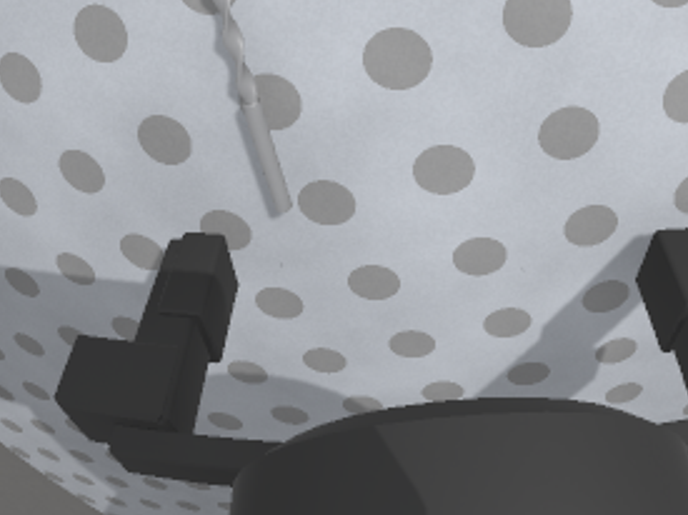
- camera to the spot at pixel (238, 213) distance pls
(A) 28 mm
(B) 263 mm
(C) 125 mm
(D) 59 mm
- C
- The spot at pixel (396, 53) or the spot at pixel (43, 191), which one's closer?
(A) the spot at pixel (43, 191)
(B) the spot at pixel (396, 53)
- B
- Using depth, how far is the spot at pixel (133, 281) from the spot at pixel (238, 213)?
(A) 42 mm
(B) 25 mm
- A
